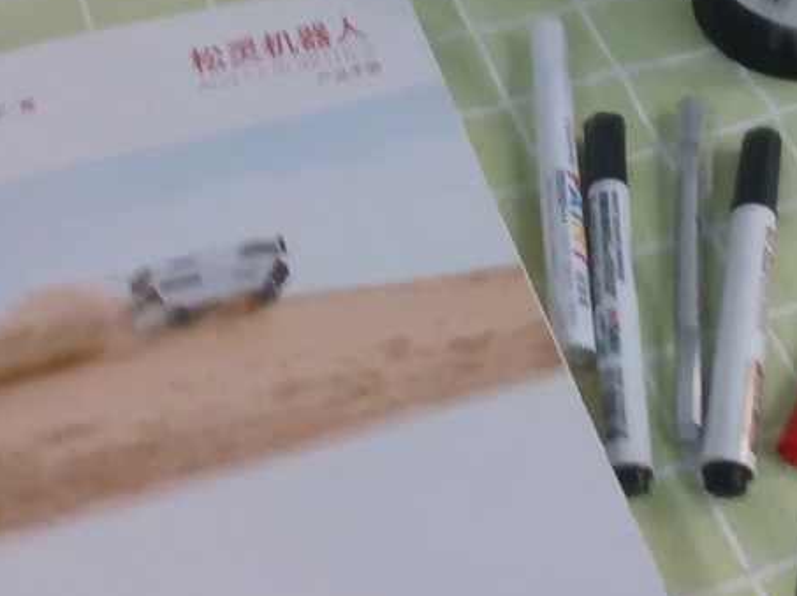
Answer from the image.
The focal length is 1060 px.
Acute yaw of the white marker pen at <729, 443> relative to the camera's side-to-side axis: 76°
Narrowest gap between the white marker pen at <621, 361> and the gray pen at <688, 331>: 1cm
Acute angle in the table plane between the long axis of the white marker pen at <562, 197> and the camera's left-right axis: 89°
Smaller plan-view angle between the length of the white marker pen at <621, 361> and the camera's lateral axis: 88°
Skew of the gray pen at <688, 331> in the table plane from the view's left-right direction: 82°
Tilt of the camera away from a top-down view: 32°
